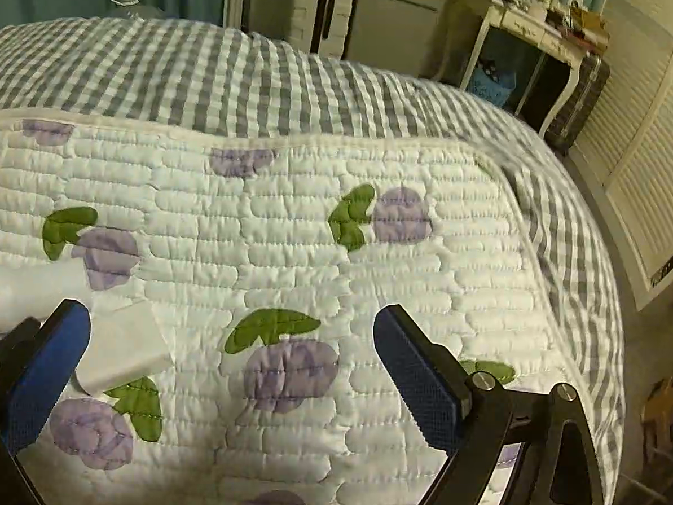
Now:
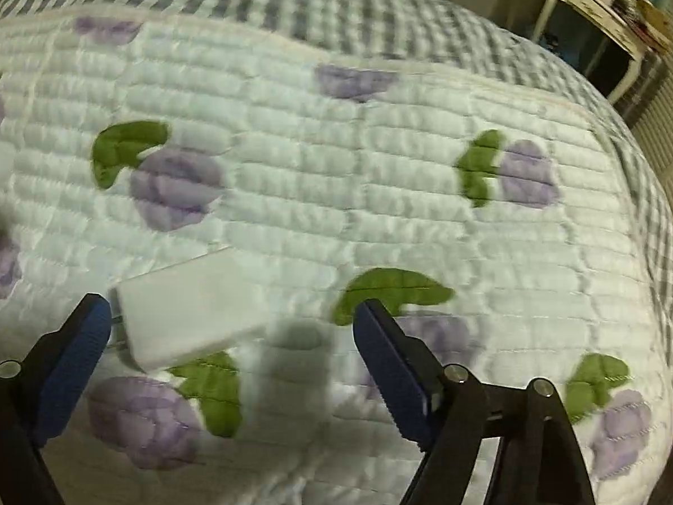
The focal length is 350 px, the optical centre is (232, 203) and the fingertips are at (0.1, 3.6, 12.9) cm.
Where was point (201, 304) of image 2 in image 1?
[126, 342]
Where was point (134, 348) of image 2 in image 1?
[80, 377]
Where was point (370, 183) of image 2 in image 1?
[254, 242]
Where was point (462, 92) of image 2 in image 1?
[336, 156]
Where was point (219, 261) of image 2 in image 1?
[139, 310]
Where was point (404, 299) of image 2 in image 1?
[281, 330]
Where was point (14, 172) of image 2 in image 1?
out of view
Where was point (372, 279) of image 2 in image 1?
[256, 318]
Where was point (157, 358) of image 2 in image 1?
[97, 383]
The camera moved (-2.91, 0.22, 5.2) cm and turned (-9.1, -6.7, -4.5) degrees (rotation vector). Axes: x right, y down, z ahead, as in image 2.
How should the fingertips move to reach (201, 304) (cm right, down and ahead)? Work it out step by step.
Same point in image 1: (126, 342)
Lens distortion: too large to triangulate
Depth by eye ≈ 13.1 cm
Right of the camera = (x - centre x) × depth / focal length = (201 - 232) × 13.1 / 350 = -1.2 cm
Down from the camera = (y - centre y) × depth / focal length = (304 - 203) × 13.1 / 350 = 3.8 cm
From the fingertips = (right, down, depth) - fingertips = (-1.2, 3.8, 13.1) - (0.1, 3.6, 12.9) = (-1.3, 0.2, 0.2) cm
Between the fingers? yes
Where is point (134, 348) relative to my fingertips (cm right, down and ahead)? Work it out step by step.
Same point in image 1: (80, 377)
Lens distortion: too large to triangulate
Depth by eye ≈ 12.2 cm
Right of the camera ≈ -3.7 cm
Down from the camera ≈ 5.5 cm
From the fingertips = (right, down, depth) - fingertips = (-3.7, 5.5, 12.2) - (0.1, 3.6, 12.9) = (-3.8, 1.9, -0.7) cm
Between the fingers? maybe
